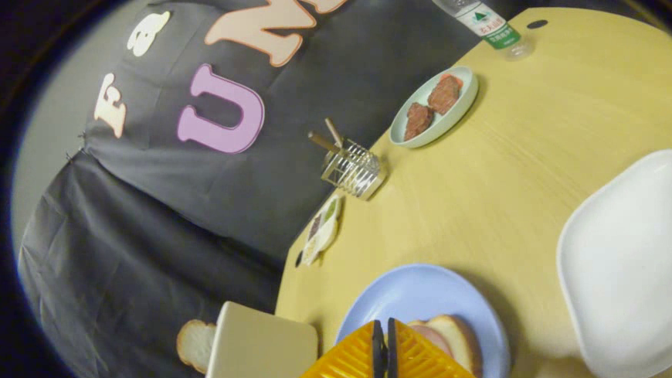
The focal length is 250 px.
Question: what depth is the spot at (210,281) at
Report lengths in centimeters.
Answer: 78.2 centimeters, roughly.

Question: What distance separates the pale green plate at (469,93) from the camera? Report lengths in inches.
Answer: It's about 12.3 inches away.

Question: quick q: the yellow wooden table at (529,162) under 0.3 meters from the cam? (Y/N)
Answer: Y

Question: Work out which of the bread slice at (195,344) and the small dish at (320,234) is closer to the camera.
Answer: The bread slice sits closer.

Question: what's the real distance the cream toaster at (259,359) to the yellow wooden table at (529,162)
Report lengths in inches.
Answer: roughly 16.1 inches

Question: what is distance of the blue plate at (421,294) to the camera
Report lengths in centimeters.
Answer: Around 20.7 centimeters.

